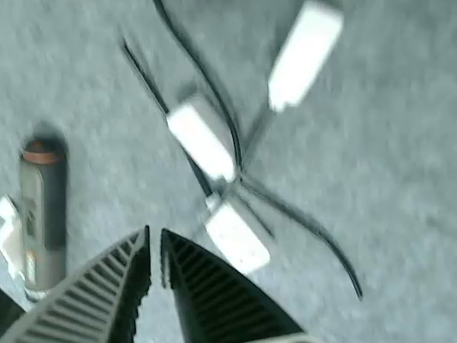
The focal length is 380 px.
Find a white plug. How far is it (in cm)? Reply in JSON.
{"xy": [312, 38], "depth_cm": 19.7}
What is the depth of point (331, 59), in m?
0.223
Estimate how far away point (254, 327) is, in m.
0.085
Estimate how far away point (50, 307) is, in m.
0.091
